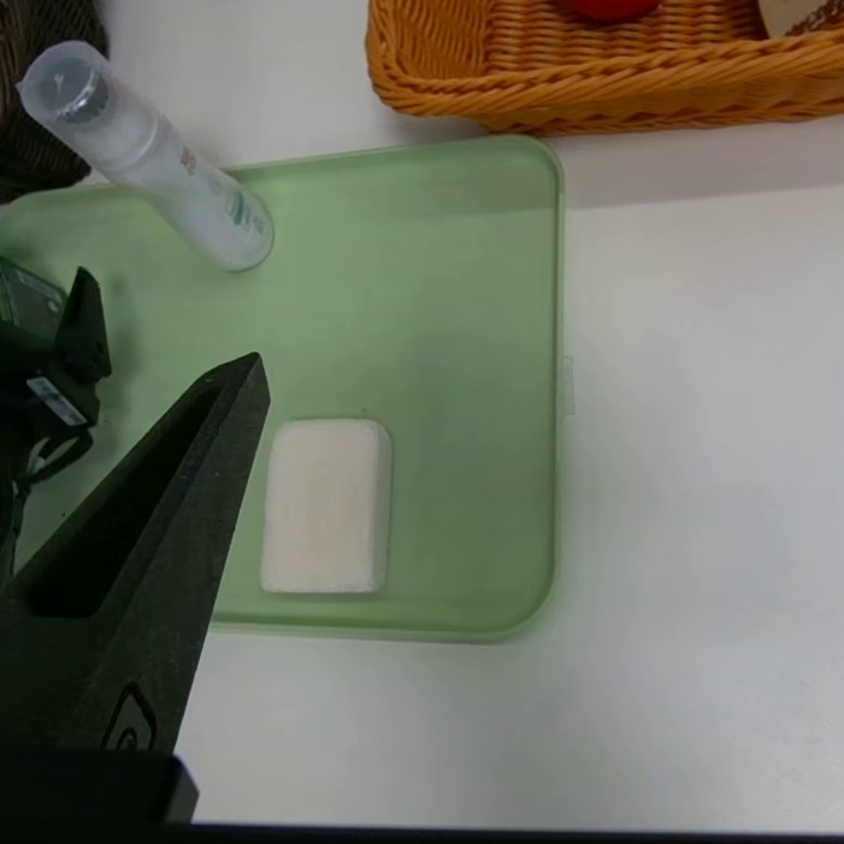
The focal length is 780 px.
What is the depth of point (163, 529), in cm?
8.3
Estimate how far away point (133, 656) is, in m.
0.074
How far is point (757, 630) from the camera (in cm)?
34.5
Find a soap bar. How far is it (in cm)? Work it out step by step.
Location: (330, 454)
Edge pixels: (321, 593), (332, 420)
Span in pixels = √((332 − 321)² + (593 − 420)²) = 173 px
True span ≈ 8.5 cm
Depth = focal length × true span / span in pixels = 780 × 8.5 / 173 = 38.3 cm
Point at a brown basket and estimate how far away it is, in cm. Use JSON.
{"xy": [480, 53], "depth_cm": 45.1}
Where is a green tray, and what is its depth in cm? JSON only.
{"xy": [395, 310], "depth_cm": 43.2}
